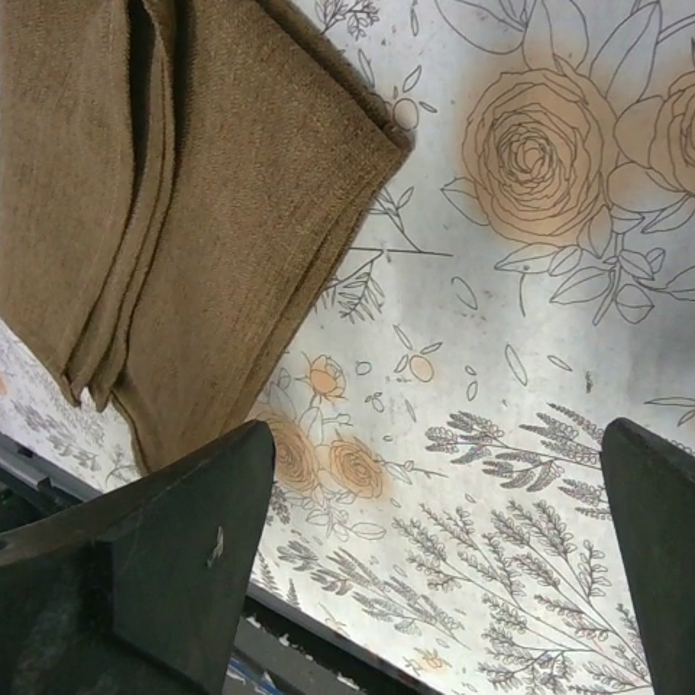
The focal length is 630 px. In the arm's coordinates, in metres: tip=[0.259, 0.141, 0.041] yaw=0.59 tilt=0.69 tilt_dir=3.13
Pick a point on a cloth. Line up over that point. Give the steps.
Cloth: at (201, 148)
Spot straight below the gripper: (514, 365)
Gap right in the image ≈ -0.114 m
Gap up in the image ≈ 0.049 m
Image right, in the arm's axes = (cos(yaw), sin(yaw)) = (cos(0.59), sin(0.59)) = (0.831, 0.556)
Image up, in the arm's axes = (-sin(yaw), cos(yaw)) = (-0.556, 0.831)
Move = gap right × image right + gap up × image up = -0.114 × (0.831, 0.556) + 0.049 × (-0.556, 0.831) = (-0.122, -0.023) m
New position = tip + move = (0.259, 0.141) + (-0.122, -0.023) = (0.137, 0.118) m
Distance to move = √((-0.122)² + (-0.023)²) = 0.124 m
Lined up before moving (within 0.02 m)? 0.124 ≥ 0.02, so no
